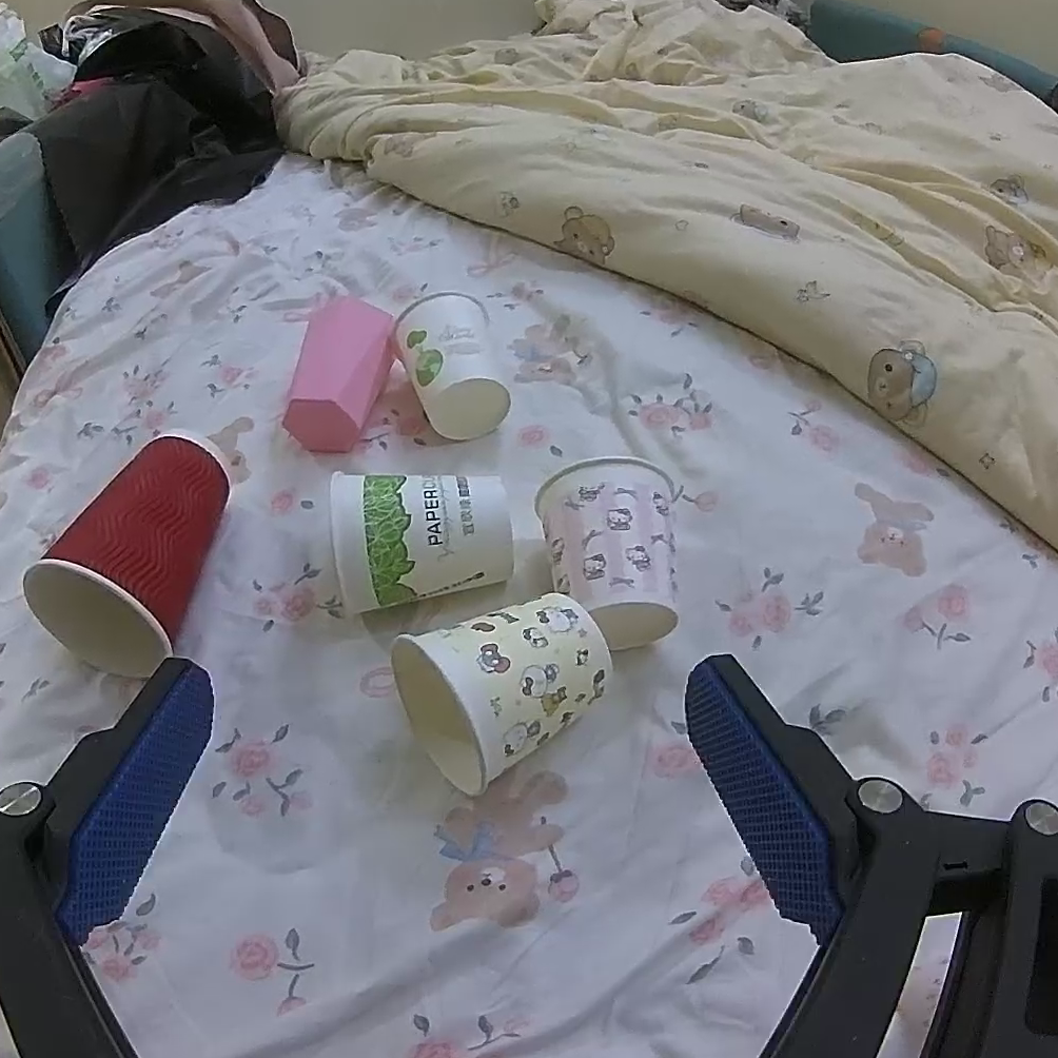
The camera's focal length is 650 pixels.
[request] If pixels are streamed from the bottom row upward, does the white sprout cup at pixel (454, 377) arrive after the pink kitten-print cup at pixel (612, 546)?
A) no
B) yes
[reply] B)
[request] With the origin at the pink kitten-print cup at pixel (612, 546) and x increasing to the right in the image, is the pink faceted cup at pixel (338, 377)'s x coordinate negative or positive?
A) negative
B) positive
[reply] A)
[request] If I tell a helper to swap the yellow cartoon cup at pixel (507, 693) with the pink faceted cup at pixel (338, 377), in which direction would they carry the pink faceted cup at pixel (338, 377) across the image, left or right?
A) right
B) left
[reply] A)
[request] If the photo were flipped upside down, which of the pink kitten-print cup at pixel (612, 546) or the white sprout cup at pixel (454, 377) would end up nearer the bottom edge?
A) the pink kitten-print cup
B) the white sprout cup
[reply] B)
[request] If the camera's far clipping plane were pulled steadily inward, which of the pink kitten-print cup at pixel (612, 546) or the pink faceted cup at pixel (338, 377) would get clipped first?
A) the pink kitten-print cup
B) the pink faceted cup
[reply] B)
